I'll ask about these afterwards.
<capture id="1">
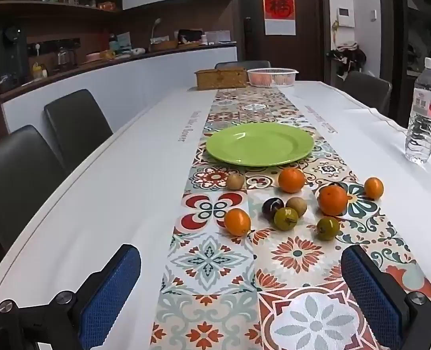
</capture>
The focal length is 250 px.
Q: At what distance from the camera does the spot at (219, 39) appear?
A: ~208.1 centimeters
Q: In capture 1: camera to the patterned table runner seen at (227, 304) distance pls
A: ~20.8 centimeters
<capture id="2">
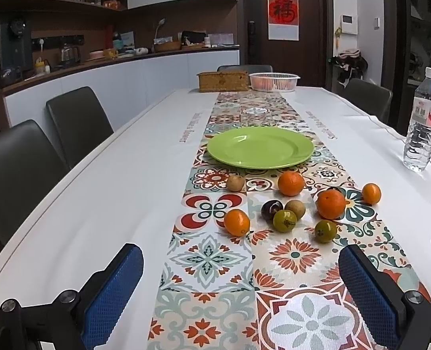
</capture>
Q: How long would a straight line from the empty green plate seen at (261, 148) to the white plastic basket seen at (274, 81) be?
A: ~73.8 centimeters
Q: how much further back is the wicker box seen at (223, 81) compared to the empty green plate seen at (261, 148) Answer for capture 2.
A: ~65.7 centimeters
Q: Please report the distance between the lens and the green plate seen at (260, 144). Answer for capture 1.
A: ~50.6 centimeters
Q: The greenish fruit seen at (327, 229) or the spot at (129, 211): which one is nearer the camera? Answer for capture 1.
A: The greenish fruit seen at (327, 229)
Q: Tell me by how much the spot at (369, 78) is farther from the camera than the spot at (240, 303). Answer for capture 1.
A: ~59.5 centimeters
